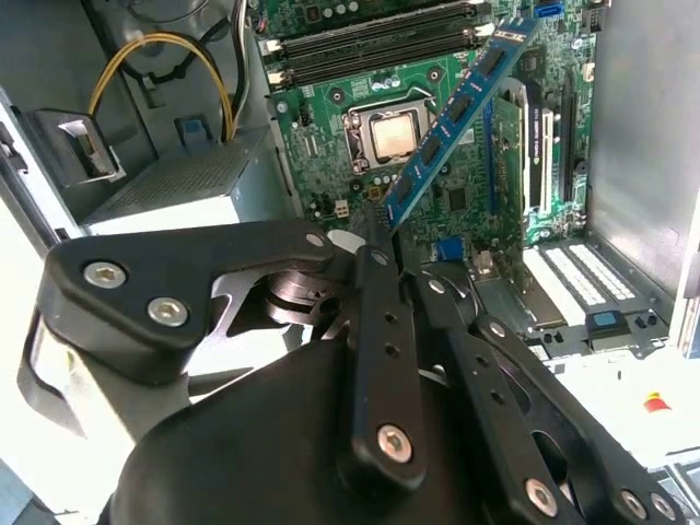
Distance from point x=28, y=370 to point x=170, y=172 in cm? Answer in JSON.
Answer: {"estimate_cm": 23.1}
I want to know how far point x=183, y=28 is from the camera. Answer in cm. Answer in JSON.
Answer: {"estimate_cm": 31.3}
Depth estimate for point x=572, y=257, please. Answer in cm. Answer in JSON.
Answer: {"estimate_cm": 36.9}
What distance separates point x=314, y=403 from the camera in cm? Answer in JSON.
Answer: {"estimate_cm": 7.5}
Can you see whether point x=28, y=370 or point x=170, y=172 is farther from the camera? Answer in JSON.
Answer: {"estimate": "point x=170, y=172"}
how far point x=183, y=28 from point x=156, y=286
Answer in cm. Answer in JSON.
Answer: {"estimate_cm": 30.4}
